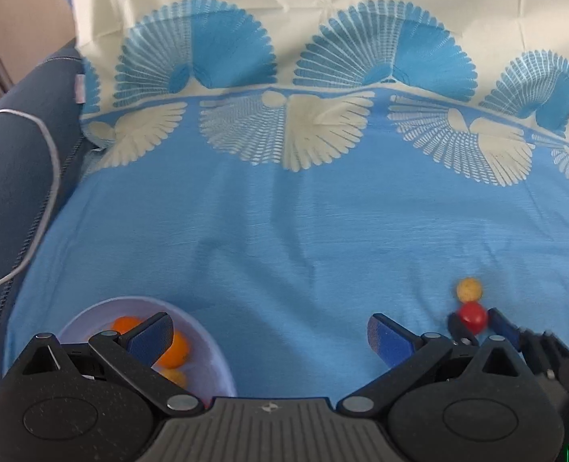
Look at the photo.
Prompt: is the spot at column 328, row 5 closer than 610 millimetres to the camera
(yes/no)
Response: Yes.

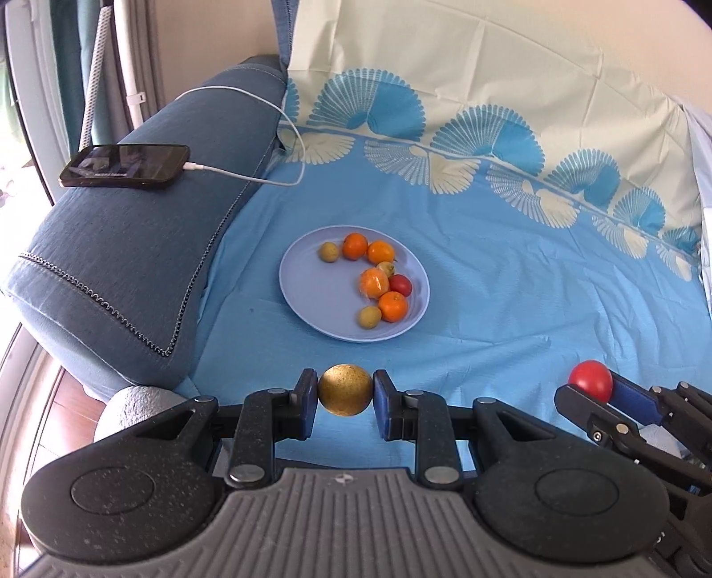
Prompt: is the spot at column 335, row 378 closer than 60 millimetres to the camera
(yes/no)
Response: No.

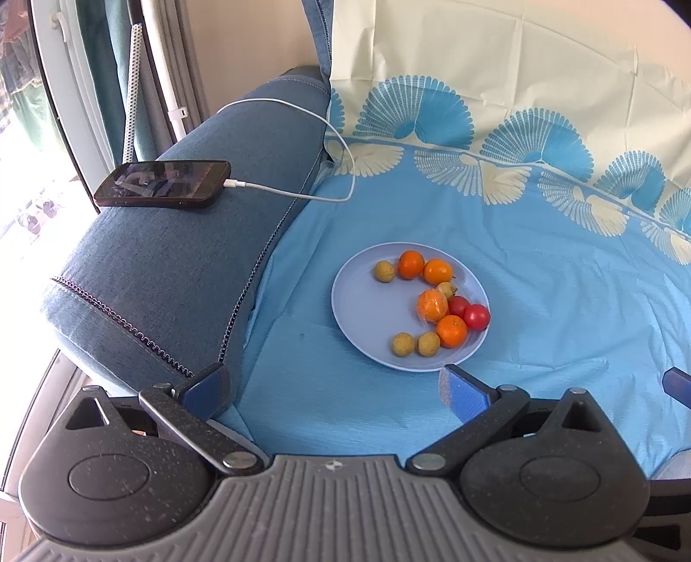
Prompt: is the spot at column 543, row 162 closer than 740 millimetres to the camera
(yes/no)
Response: Yes.

